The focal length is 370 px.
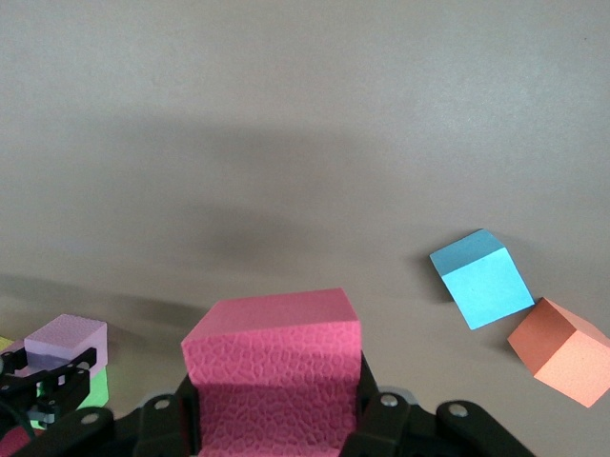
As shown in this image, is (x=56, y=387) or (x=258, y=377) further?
(x=56, y=387)

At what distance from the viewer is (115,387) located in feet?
1.60

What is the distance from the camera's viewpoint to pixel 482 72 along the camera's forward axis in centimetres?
32.2

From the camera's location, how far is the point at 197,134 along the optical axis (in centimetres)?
37.6

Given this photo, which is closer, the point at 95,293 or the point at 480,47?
the point at 480,47

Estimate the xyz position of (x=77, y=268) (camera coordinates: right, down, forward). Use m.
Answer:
(-0.278, 0.047, 0.444)

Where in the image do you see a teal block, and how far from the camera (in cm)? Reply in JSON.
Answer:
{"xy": [481, 279], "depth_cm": 31.7}

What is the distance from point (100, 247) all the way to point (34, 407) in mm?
171

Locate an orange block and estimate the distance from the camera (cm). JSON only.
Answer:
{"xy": [562, 349], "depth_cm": 32.1}

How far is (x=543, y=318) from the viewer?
357mm

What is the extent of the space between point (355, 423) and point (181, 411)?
5.7cm

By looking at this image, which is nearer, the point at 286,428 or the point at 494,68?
the point at 286,428

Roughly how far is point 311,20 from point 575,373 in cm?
39.4

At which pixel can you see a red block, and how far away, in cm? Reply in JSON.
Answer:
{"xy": [274, 375], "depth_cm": 12.3}

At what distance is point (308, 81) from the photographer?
345mm

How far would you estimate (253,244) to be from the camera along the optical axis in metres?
0.40

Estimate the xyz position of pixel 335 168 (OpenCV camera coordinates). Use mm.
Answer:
(28, -60, 365)

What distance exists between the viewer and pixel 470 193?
0.35 meters

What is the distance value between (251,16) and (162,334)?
14.50 inches

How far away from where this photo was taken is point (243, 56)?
1.140 feet
